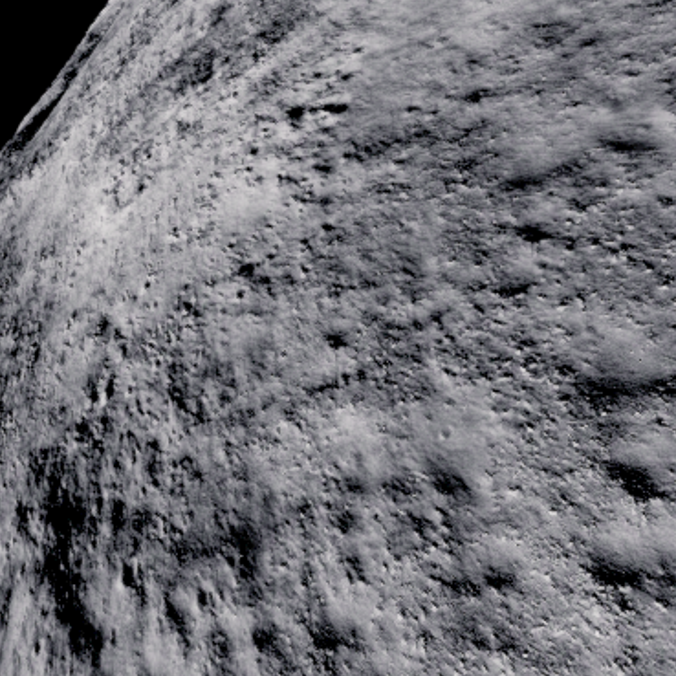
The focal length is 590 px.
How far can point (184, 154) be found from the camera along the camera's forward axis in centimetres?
2308

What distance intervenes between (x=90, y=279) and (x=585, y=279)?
21.8m

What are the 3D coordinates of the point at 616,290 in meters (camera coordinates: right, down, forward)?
(3.79, -0.69, 8.08)

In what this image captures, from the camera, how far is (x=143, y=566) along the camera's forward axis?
1234cm

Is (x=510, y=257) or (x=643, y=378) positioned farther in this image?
(x=510, y=257)

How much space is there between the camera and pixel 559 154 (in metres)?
9.73

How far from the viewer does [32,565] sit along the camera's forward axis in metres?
15.6

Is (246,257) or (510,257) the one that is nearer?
(510,257)

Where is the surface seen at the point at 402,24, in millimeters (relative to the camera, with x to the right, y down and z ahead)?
(1724, -8534, 15226)

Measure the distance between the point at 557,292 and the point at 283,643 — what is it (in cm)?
665

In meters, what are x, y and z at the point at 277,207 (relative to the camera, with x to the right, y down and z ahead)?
(-1.63, -3.52, 15.34)

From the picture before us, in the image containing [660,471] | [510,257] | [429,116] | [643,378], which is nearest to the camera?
[660,471]

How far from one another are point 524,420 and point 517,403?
10.5 inches

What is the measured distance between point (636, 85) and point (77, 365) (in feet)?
61.4

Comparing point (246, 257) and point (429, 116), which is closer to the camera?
point (429, 116)

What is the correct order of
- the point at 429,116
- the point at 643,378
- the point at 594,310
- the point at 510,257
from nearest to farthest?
1. the point at 643,378
2. the point at 594,310
3. the point at 510,257
4. the point at 429,116

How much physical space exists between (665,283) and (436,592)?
4994 millimetres

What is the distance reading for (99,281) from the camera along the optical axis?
2369 centimetres

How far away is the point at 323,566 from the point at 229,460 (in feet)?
11.4

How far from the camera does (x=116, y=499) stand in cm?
1430

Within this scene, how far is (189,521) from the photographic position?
12.0m

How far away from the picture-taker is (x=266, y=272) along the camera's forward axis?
1428cm

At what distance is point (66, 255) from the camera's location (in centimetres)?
3080
